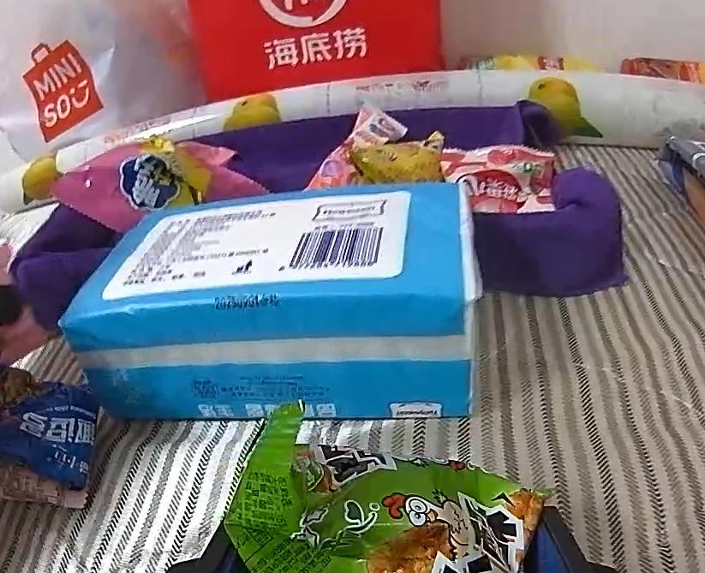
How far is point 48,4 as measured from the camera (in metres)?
0.40

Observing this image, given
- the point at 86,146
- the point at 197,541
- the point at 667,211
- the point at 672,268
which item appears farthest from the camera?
the point at 86,146

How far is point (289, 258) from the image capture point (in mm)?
182

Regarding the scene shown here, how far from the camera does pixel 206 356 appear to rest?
182 mm

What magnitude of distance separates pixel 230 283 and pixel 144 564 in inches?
3.96

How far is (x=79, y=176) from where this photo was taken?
28.3cm

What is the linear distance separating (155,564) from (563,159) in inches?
15.35

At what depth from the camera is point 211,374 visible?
18.7cm

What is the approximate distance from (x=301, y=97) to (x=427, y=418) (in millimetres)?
326

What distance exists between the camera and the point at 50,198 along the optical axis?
499mm

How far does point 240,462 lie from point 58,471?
7.4 centimetres

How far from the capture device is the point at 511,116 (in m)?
0.37

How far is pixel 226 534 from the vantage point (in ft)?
0.31

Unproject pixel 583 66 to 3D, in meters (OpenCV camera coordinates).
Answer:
(0.227, -0.235, 0.471)

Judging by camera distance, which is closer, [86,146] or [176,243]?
[176,243]

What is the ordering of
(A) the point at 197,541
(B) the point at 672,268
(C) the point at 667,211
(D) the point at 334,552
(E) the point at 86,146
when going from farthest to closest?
1. (E) the point at 86,146
2. (C) the point at 667,211
3. (B) the point at 672,268
4. (A) the point at 197,541
5. (D) the point at 334,552

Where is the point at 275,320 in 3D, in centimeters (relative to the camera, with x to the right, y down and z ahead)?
(-2.5, 1.1, 17.0)

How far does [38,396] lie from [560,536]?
0.648 feet

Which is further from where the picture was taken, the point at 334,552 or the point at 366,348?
the point at 366,348

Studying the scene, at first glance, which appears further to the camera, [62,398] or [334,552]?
[62,398]

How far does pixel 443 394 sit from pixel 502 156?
164 mm

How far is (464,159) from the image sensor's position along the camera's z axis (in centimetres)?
29.2

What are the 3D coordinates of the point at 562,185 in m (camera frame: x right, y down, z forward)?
(0.104, -0.054, 0.250)
